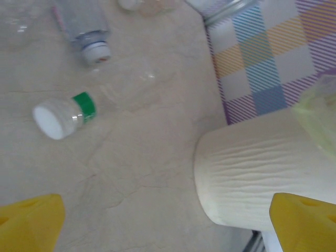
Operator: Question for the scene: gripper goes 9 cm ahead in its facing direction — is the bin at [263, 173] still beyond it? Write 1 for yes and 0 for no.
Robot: 1
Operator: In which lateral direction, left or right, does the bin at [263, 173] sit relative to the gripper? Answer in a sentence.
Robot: Measured against the claw, the bin at [263, 173] lies right.
